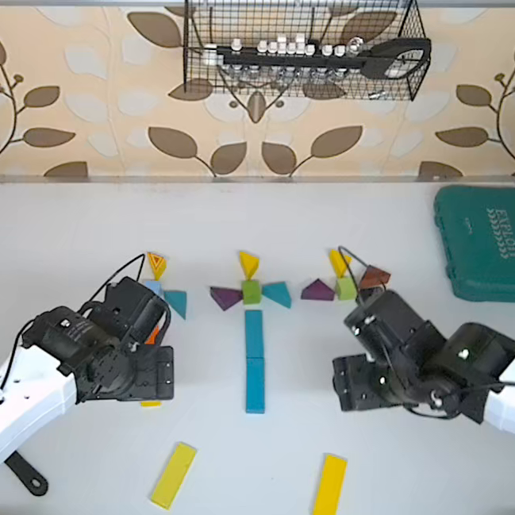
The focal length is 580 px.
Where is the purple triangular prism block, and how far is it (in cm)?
(225, 297), 103.4 cm
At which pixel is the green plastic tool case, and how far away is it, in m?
(497, 245), 1.057 m
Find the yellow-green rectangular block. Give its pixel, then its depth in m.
(176, 471), 0.858 m
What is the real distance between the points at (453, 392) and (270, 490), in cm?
40.7
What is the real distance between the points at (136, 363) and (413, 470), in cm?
45.4
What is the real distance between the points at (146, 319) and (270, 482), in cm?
37.3
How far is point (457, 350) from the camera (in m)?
0.551
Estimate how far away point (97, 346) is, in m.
0.545
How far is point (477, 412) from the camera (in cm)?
53.3
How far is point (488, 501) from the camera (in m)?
0.805
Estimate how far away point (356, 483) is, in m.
0.844
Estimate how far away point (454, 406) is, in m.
0.540
